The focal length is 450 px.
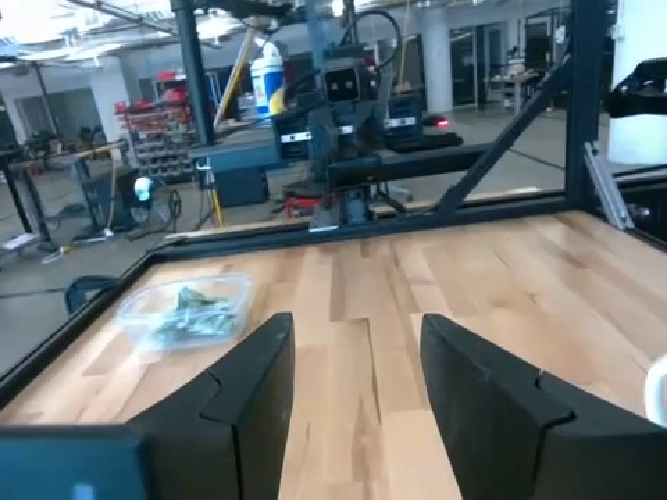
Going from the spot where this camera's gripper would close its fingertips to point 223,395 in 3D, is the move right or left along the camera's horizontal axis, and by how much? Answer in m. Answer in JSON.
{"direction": "left", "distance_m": 0.023}

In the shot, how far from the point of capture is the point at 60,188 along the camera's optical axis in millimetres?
3694

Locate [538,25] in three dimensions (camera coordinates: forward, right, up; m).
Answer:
(3.025, 1.357, 1.490)

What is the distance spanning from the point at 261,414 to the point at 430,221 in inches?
19.49

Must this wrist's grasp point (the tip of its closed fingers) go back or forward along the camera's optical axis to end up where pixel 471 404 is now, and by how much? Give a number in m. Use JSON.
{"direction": "back", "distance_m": 0.031}

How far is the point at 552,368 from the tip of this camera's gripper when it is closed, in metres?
0.25

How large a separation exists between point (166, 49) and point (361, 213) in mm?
3222

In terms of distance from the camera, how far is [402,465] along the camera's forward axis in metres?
0.26

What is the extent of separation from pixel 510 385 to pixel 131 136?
3.60 m

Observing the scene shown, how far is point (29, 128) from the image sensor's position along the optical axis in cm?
332.9

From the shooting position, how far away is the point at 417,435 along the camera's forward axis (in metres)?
0.28

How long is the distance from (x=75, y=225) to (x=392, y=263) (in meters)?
3.60

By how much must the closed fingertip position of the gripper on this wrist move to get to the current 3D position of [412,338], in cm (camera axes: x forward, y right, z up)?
(25.1, 5.6, -5.0)

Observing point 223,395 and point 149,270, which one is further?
point 149,270

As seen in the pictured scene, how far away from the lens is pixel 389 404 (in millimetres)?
300

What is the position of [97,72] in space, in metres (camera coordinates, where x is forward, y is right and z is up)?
(3.228, -1.728, 1.299)

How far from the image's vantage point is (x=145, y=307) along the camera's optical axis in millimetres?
462

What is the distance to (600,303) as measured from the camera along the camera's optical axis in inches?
14.59

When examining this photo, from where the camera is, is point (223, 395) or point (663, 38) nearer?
point (223, 395)

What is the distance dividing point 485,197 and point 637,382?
1.133 feet

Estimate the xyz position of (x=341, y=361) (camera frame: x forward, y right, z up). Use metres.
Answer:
(0.346, 0.005, -0.086)

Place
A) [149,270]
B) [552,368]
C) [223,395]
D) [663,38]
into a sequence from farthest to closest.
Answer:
[663,38] > [149,270] > [552,368] > [223,395]

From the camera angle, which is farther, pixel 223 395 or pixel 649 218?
pixel 649 218

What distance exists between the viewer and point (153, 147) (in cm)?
325.1

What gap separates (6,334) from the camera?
208.5cm

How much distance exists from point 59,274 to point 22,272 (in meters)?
0.32

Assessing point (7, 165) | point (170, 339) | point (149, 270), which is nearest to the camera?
point (170, 339)
